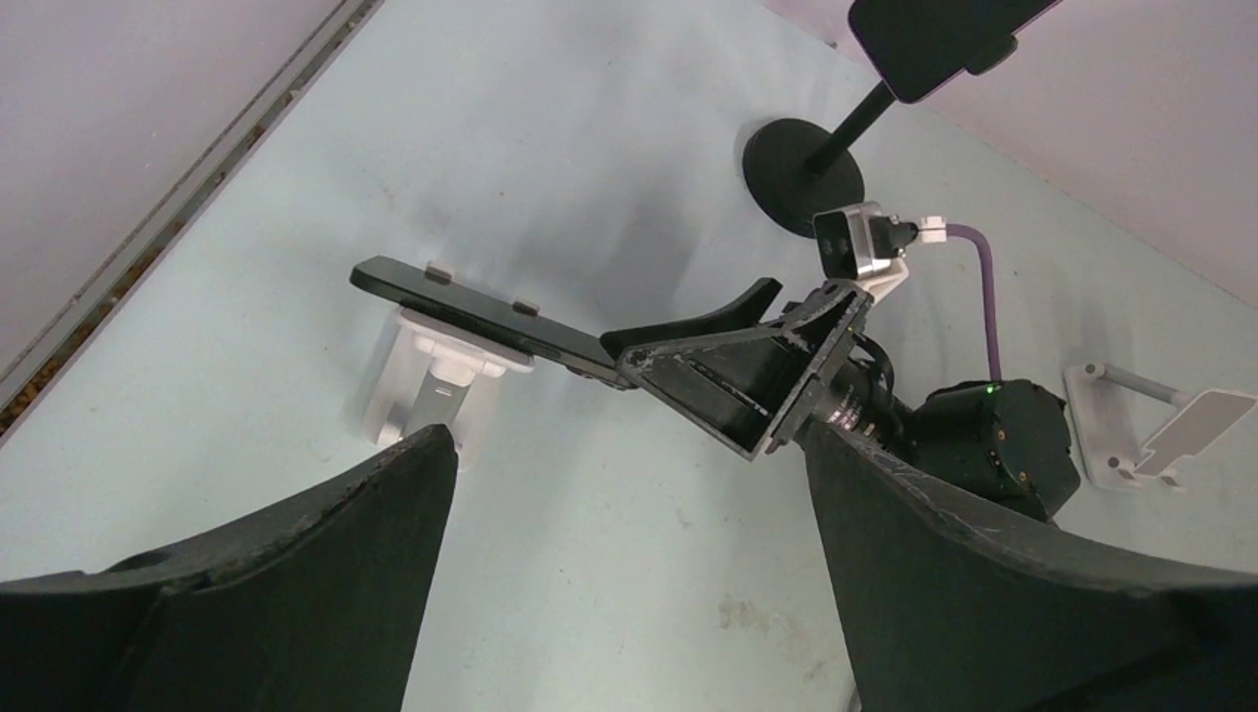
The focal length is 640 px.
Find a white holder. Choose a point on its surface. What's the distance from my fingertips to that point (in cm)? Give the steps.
Where the fingertips would meet: pixel (622, 433), depth ≈ 14.9 cm
White holder: pixel (1125, 463), depth ≈ 52.1 cm
Forward = object depth − fingertip depth = 52.1 − 14.9 = 37.2 cm
Right of the fingertips ≈ 40.8 cm
Down from the fingertips ≈ 7.0 cm
Distance = √(forward² + right² + down²) = √(37.2² + 40.8² + 7.0²) = 55.7 cm
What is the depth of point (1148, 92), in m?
0.584
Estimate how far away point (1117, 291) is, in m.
0.654
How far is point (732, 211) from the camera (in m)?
0.514
